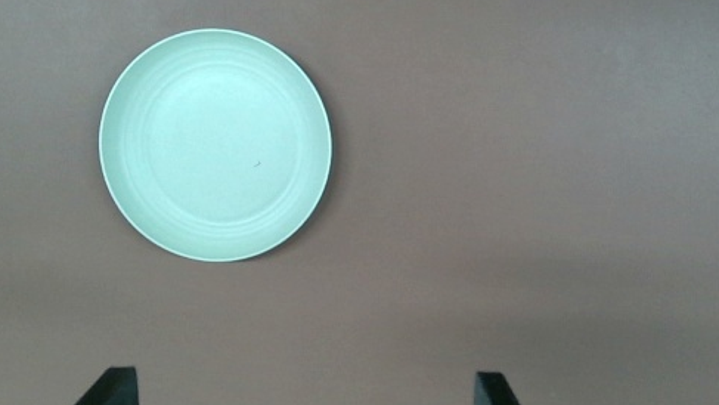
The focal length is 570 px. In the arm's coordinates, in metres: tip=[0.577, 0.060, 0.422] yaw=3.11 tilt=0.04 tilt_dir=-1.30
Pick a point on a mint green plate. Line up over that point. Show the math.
Mint green plate: pixel (216, 144)
Spot straight below the gripper: (339, 201)
Error right in the picture ≈ -0.122 m
Error up in the picture ≈ 0.060 m
Picture right, in the arm's axes = (cos(yaw), sin(yaw)) = (cos(3.11), sin(3.11)) = (-1.000, 0.032)
Picture up, in the arm's axes = (-sin(yaw), cos(yaw)) = (-0.032, -1.000)
Move = error right × picture right + error up × picture up = -0.122 × (-1.000, 0.032) + 0.060 × (-0.032, -1.000) = (0.120, -0.064) m
Goal = tip + move = (0.577, 0.060) + (0.120, -0.064) = (0.697, -0.004) m
Distance to move = √(0.120² + (-0.064)²) = 0.136 m
Already lined up (within 0.02 m)? 0.136 ≥ 0.02, so no
